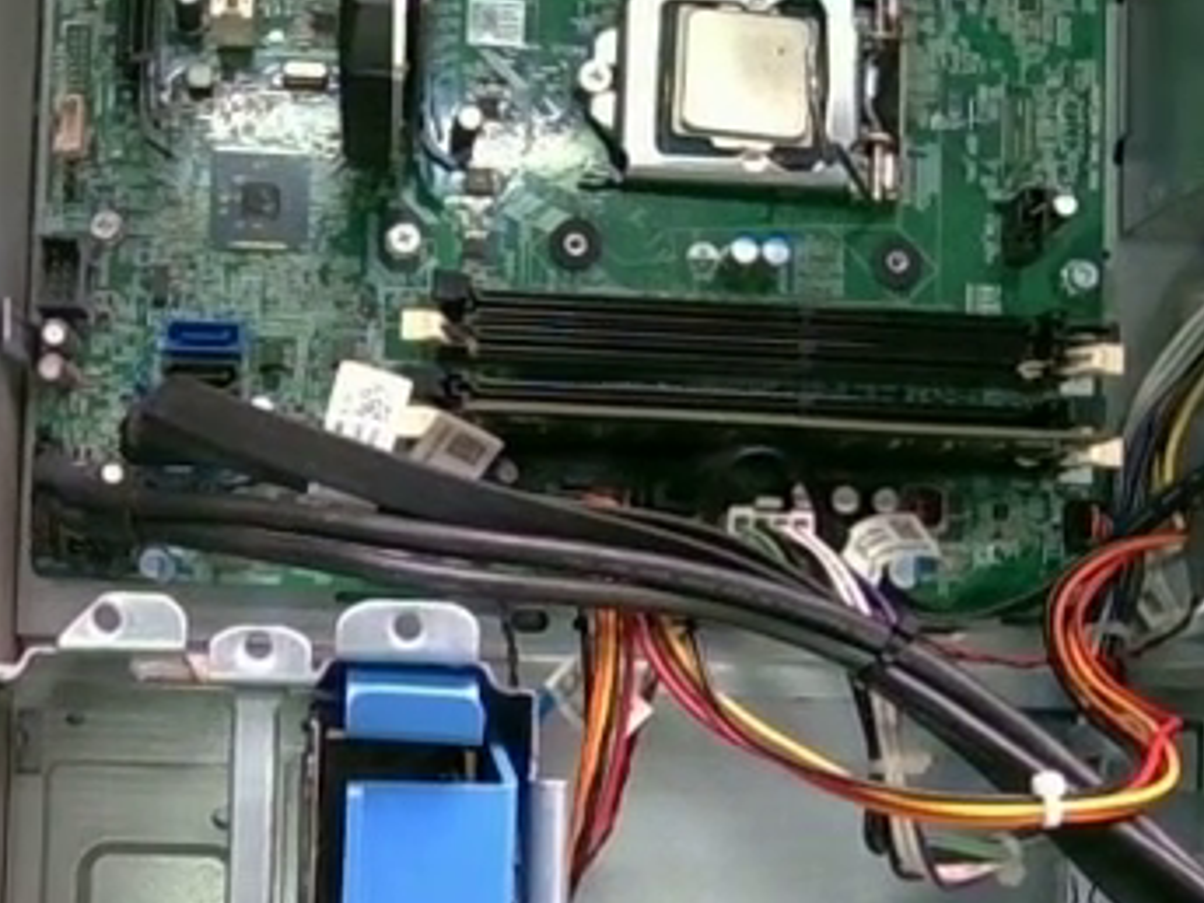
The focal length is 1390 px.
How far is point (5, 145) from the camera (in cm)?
28.4
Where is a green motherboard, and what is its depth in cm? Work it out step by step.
Location: (208, 197)
Endpoints: (47, 126), (1104, 126)
Span in the image = 1104 - 47 = 1057 px
True span ≈ 24.6 cm
Depth = focal length * true span / span in the image = 1390 * 24.6 / 1057 = 32.4 cm
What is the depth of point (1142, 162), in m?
0.32
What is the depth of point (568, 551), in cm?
24.2
